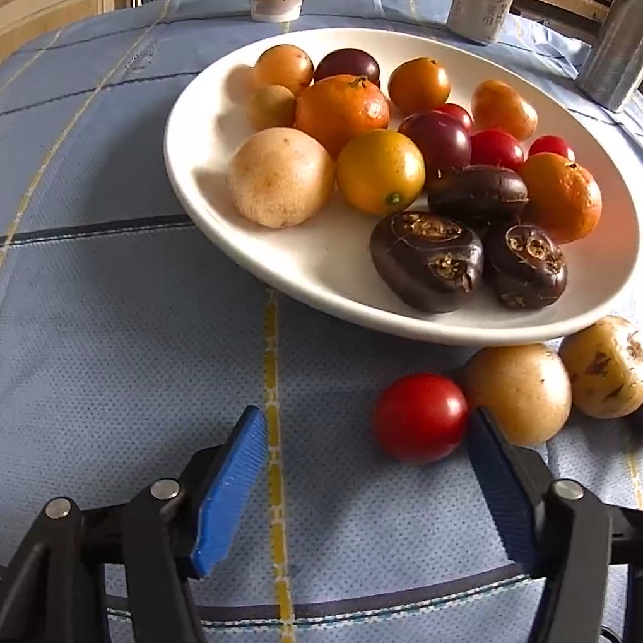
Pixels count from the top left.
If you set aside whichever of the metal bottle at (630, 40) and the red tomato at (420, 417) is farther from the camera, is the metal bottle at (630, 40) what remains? No.
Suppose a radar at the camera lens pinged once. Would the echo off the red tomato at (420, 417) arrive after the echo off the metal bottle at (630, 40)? No.
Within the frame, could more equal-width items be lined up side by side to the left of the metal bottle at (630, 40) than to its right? Yes.
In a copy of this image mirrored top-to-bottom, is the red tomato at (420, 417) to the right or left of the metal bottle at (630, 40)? Left.
